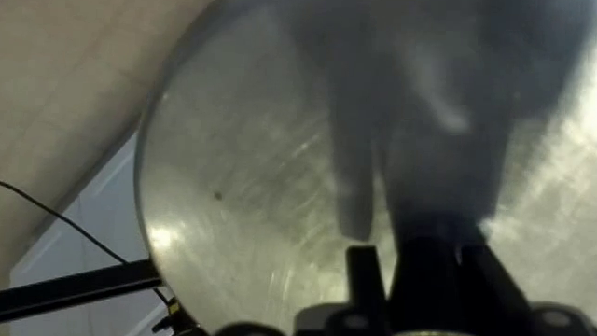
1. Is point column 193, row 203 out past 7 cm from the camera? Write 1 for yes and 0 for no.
1
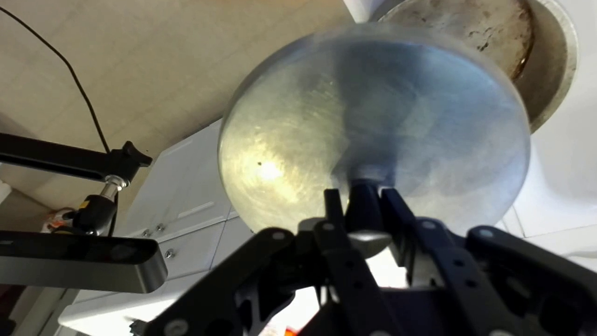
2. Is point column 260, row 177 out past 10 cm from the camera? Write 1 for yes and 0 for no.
1
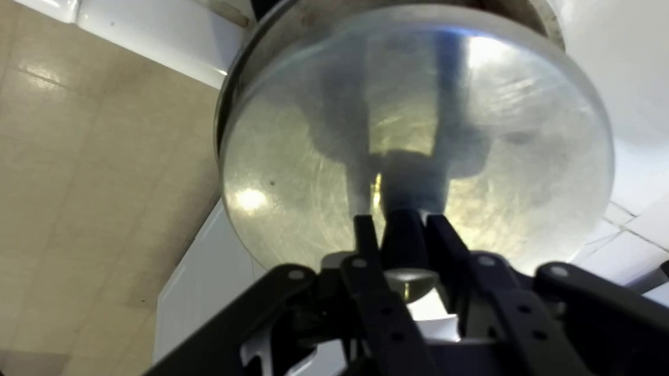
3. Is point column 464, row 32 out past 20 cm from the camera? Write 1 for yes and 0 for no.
0
